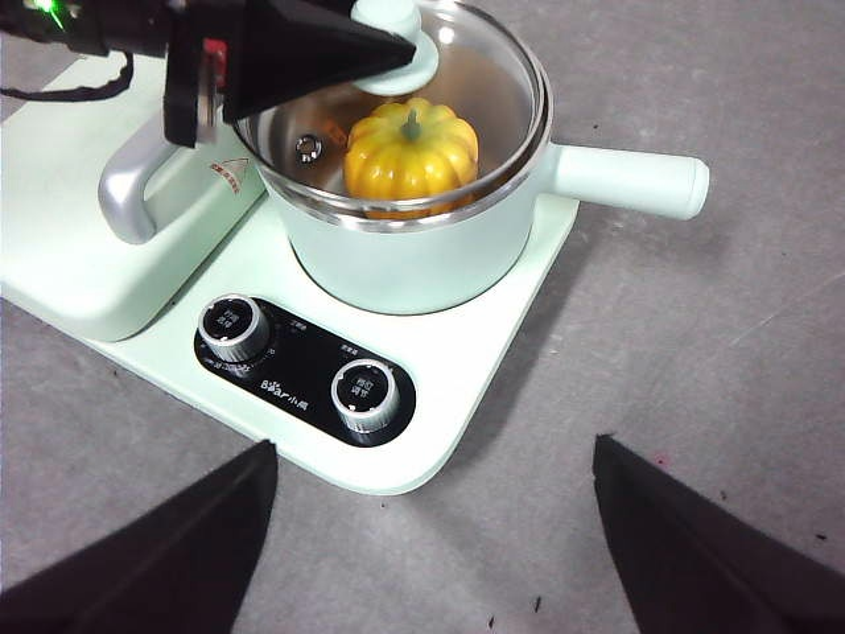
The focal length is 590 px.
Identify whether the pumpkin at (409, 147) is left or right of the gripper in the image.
left
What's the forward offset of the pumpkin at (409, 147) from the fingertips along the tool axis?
0.243 metres
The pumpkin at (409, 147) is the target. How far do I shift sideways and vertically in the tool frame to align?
0.013 metres to the left; 0.039 metres up
